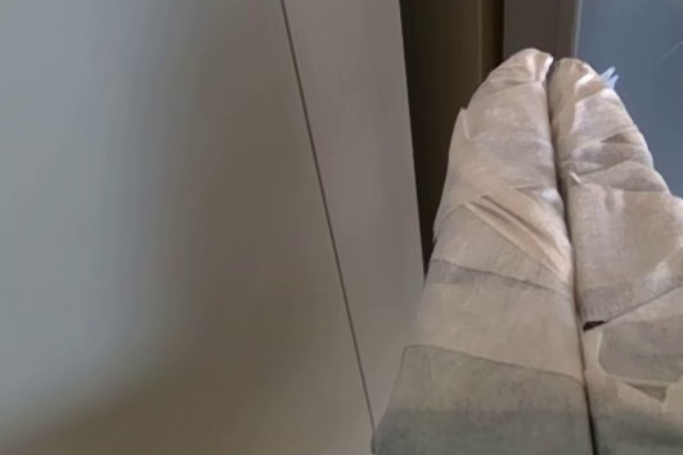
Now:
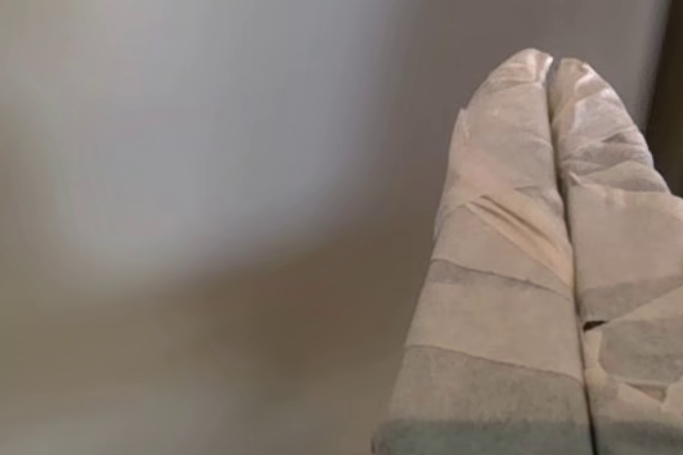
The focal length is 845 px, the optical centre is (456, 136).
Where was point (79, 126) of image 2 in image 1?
out of view
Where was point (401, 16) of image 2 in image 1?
[86, 198]
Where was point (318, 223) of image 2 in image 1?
[53, 438]
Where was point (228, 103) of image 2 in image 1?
out of view
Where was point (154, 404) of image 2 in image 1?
out of view
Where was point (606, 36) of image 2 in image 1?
[357, 140]
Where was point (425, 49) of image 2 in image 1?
[131, 221]
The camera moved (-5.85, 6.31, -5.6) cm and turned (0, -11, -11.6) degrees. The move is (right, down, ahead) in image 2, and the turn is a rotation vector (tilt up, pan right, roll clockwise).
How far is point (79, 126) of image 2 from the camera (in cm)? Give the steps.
Match in image 1: out of view, so can't triangulate
Depth by eye: about 37.9 cm
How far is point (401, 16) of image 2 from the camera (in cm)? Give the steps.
Match in image 1: (86, 198)
Lens distortion: small
With the camera's turn undone = (86, 198) rotated by (0, 11, 11.6) degrees = (261, 139)
Parallax in x = 261 - 401 = -140 px
Pixels from centre = 261 - 456 = -195 px
Depth = (focal length * move right - pixels from centre * move ahead) / parallax = (845 * (-5.85) - (-195) * (-5.6)) / (-140) = (-4943.25 - 1092) / (-140) = -6035.25 / (-140) = 43.1 cm
